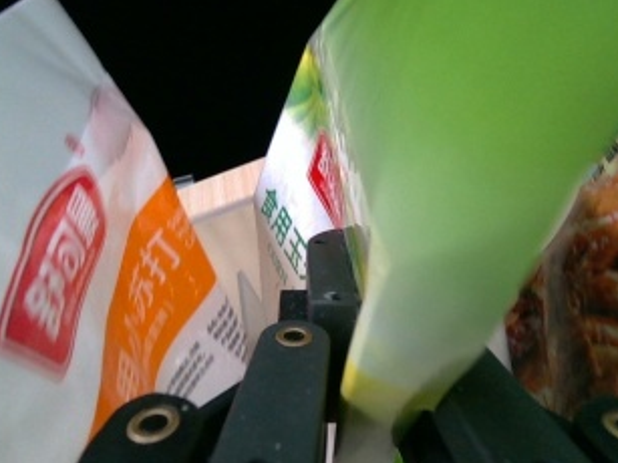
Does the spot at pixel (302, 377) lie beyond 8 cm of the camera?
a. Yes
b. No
b
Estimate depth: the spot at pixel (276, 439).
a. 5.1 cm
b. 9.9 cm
a
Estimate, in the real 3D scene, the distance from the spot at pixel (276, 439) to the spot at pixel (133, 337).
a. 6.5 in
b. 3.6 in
b
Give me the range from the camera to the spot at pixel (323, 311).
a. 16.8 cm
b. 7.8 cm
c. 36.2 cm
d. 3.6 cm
b
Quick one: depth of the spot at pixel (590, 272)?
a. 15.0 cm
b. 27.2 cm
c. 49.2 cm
a
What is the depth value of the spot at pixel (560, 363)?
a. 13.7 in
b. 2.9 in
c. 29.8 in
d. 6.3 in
d
